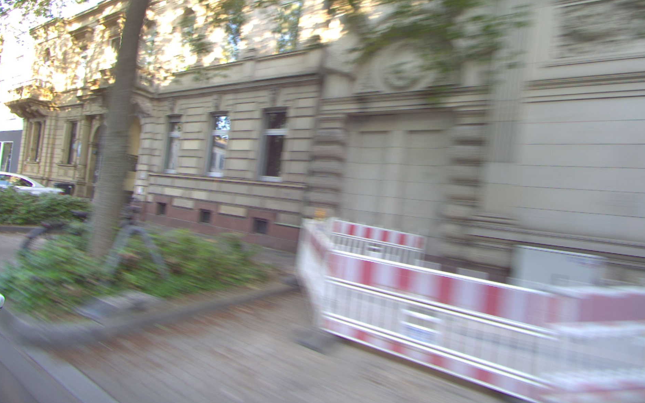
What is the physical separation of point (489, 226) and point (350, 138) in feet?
13.4

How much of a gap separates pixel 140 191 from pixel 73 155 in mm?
8373

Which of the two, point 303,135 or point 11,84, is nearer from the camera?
point 303,135

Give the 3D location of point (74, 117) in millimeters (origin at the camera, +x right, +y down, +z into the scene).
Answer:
(-12852, -4158, 17581)

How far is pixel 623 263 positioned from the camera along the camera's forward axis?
575 cm

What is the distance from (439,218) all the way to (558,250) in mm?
2312

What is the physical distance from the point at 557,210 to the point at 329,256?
4.88m

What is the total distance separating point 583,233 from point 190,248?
22.4 feet

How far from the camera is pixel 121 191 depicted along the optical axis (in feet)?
13.9

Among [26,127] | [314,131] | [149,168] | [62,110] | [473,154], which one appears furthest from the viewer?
[26,127]

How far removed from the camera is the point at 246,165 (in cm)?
1063

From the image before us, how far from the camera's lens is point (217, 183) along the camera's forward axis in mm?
11250

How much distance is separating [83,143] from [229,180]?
33.5 ft

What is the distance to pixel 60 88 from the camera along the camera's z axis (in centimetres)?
1880

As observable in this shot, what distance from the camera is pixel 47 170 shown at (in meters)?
18.6

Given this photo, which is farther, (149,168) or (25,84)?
(25,84)

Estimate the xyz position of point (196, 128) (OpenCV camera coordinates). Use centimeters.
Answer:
(-448, -247, 1207)

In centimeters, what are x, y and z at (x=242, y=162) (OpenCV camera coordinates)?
(-254, -119, 1073)

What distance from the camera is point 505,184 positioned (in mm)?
6602

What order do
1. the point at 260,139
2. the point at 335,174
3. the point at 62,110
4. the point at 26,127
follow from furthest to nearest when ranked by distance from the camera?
the point at 26,127, the point at 62,110, the point at 260,139, the point at 335,174

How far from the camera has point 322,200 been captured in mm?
8880

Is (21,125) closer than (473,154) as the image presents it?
No

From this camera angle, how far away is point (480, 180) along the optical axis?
697 cm
